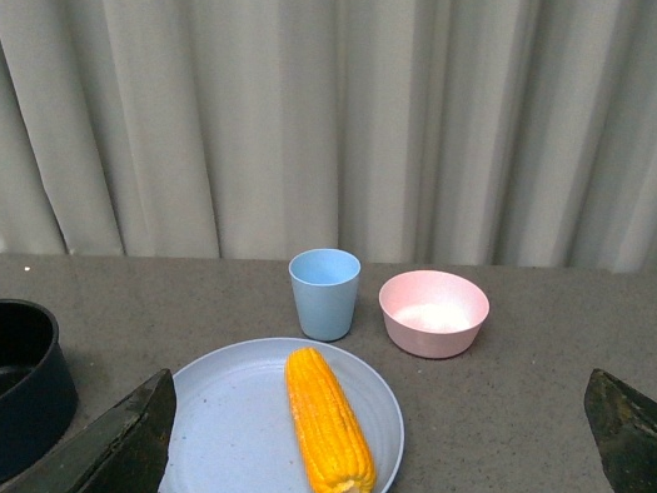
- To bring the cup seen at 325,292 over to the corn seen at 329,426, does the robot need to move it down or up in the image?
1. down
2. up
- 1
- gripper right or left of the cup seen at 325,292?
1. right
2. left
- 1
